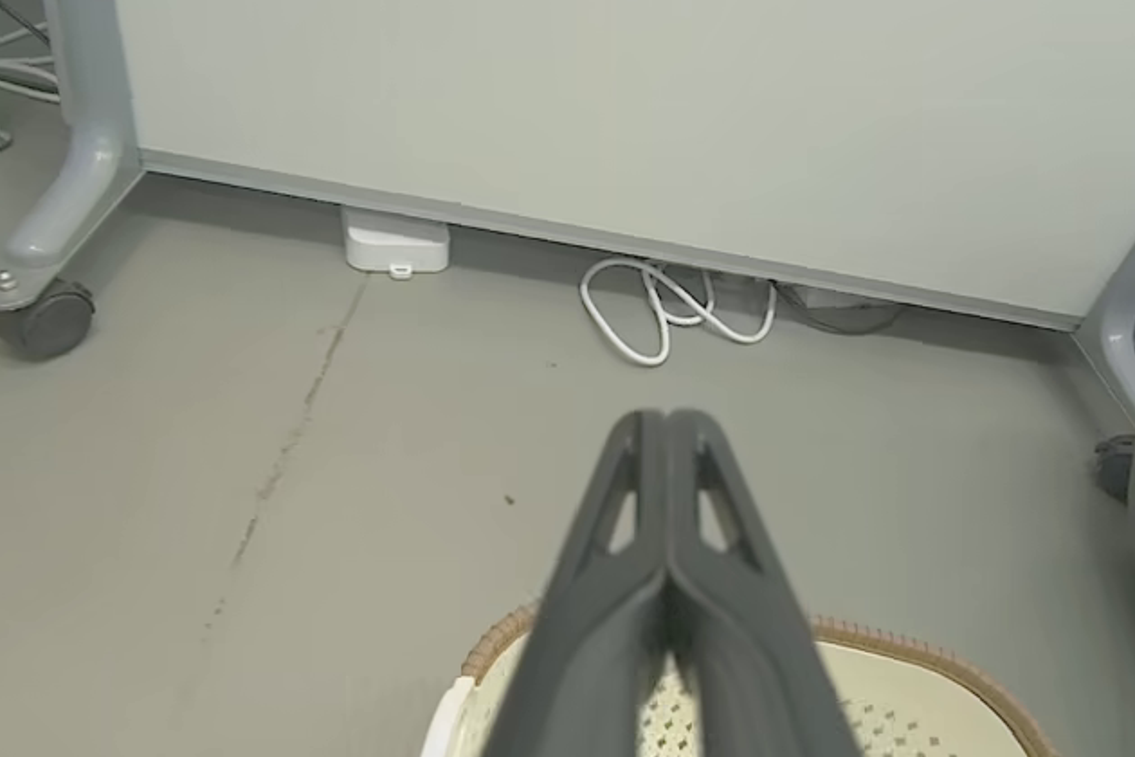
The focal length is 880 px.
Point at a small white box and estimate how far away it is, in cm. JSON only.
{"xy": [399, 246], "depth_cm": 80.9}
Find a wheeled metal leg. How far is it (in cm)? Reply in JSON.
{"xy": [38, 305], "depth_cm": 62.0}
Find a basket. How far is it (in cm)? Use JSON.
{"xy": [952, 741], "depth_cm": 45.1}
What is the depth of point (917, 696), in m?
0.456
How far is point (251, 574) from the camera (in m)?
0.556
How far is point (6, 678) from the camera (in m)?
0.474
